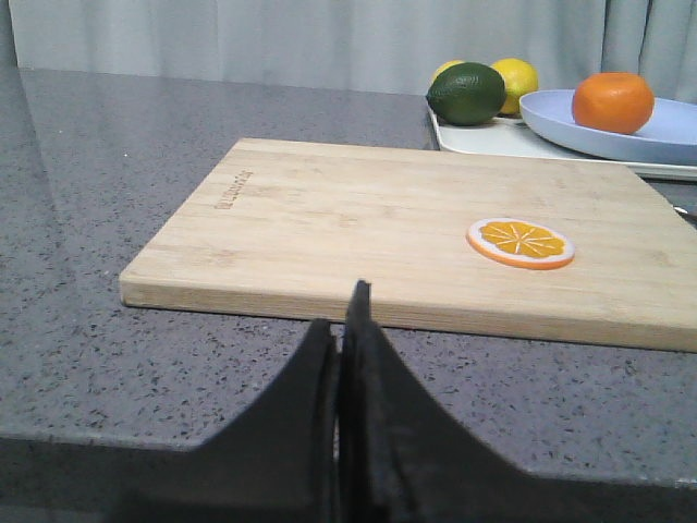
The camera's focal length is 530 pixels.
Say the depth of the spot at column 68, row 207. 35.8 centimeters.
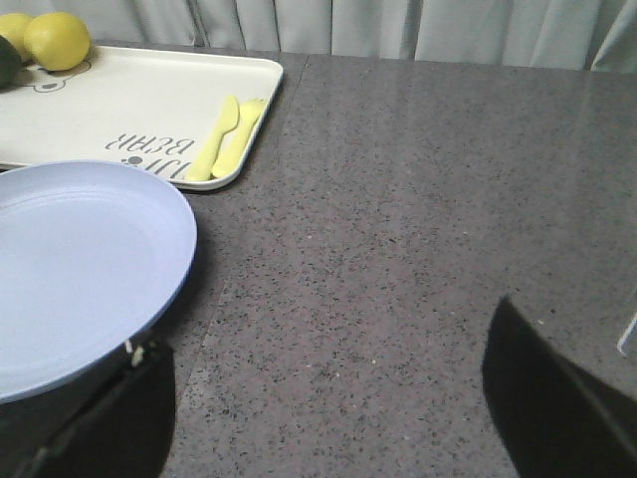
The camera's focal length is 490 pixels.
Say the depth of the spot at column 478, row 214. 42.6 centimeters.
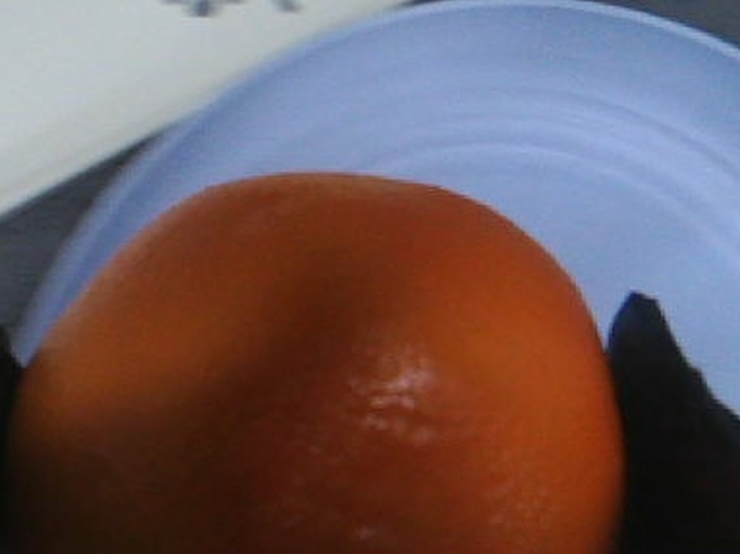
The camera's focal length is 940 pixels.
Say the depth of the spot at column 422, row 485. 8.4 centimeters.
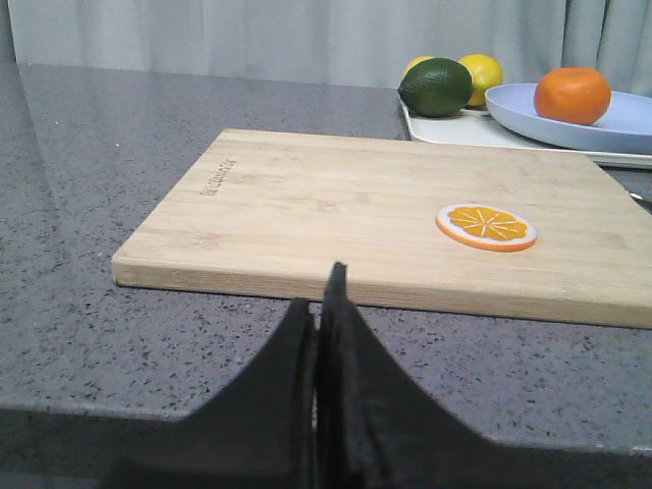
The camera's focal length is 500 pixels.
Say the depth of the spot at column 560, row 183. 38.3 centimeters.
